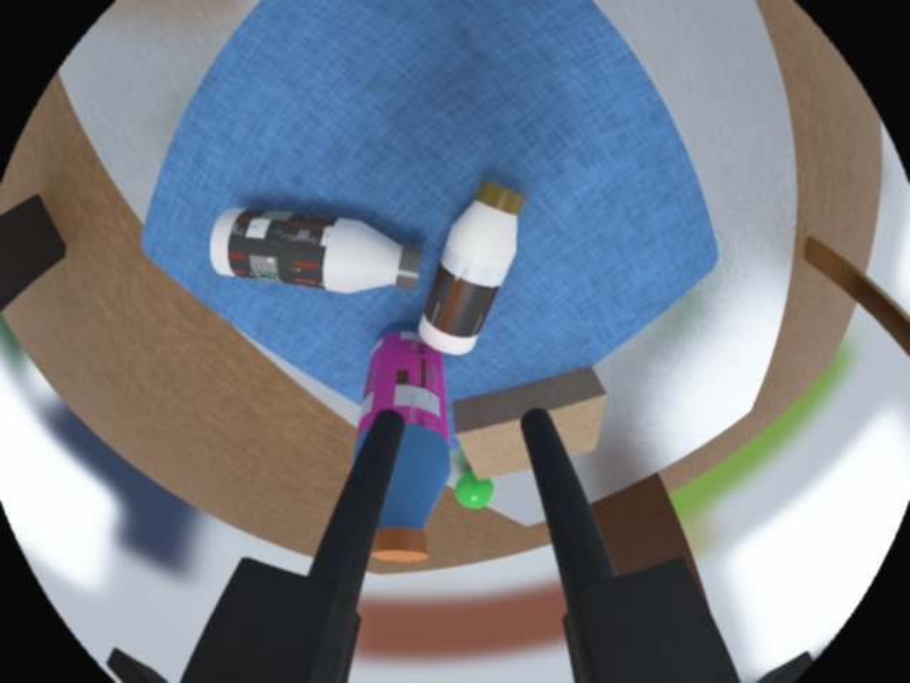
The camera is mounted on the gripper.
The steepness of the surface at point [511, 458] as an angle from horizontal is 0°.
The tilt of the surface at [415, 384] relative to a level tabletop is 90°.
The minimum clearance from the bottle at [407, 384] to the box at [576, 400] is 0.05 m.
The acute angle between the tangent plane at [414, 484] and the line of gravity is 27°.
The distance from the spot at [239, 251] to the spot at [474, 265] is 0.15 m.
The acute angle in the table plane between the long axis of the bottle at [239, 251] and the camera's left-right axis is 15°.
